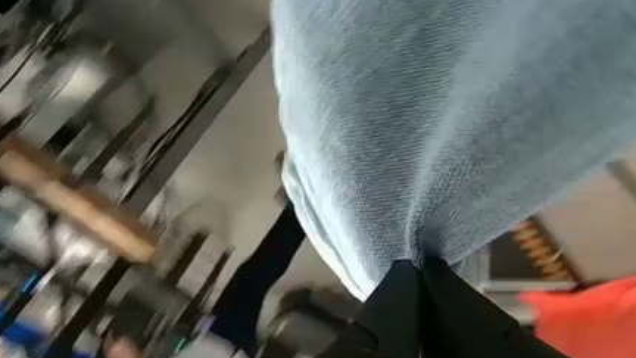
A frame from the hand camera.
Need the farther of the point at x=103, y=211 and the point at x=359, y=324 from the camera. Use a full sentence. -> Of the point at x=103, y=211 and the point at x=359, y=324, the one with the larger depth is the point at x=103, y=211.
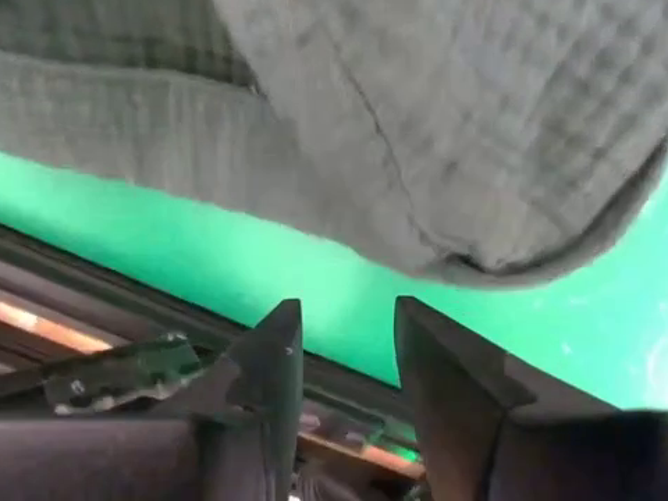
Need the farther of the point at x=21, y=400 and the point at x=380, y=459 from the camera. Use a full sentence. -> Of the point at x=21, y=400 and the point at x=380, y=459, the one with the larger depth is the point at x=380, y=459.
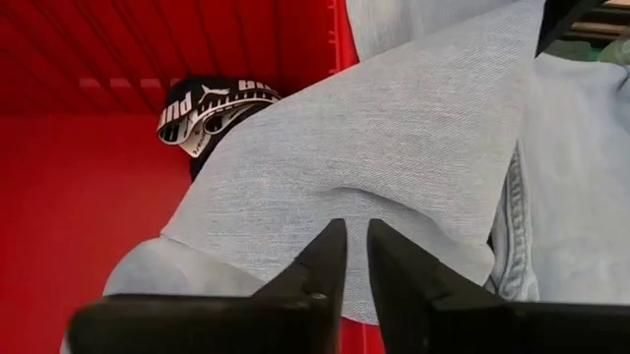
Need the farther of the point at x=218, y=102 and the point at x=485, y=200 from the camera. Use a full sentence. -> Of the point at x=218, y=102 and the point at x=485, y=200, the one with the larger depth is the point at x=218, y=102.
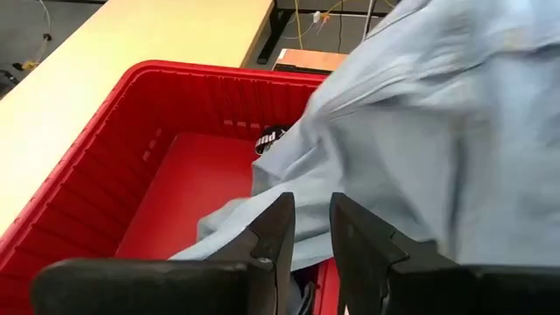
Need the farther of the point at x=276, y=38 and the point at x=235, y=87 from the camera. Use a full sentence. -> Of the point at x=276, y=38 and the point at x=235, y=87, the one with the larger depth is the point at x=276, y=38.
